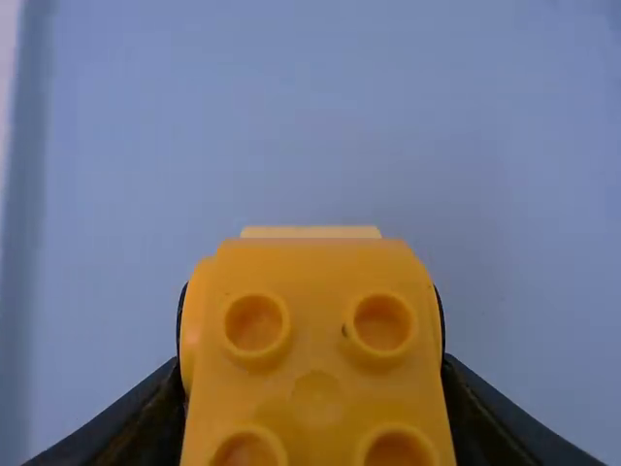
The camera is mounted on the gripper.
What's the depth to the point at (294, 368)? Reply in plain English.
The range from the camera to the point at (294, 368) is 6.7cm.
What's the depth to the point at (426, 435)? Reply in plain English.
The range from the camera to the point at (426, 435) is 6.3cm.
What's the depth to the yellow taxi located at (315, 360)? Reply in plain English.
The range from the camera to the yellow taxi located at (315, 360) is 6.8cm.
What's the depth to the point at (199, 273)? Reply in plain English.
The range from the camera to the point at (199, 273) is 8.0cm.
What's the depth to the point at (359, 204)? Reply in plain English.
The range from the camera to the point at (359, 204) is 15.8cm.
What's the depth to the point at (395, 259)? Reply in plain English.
The range from the camera to the point at (395, 259) is 7.8cm.
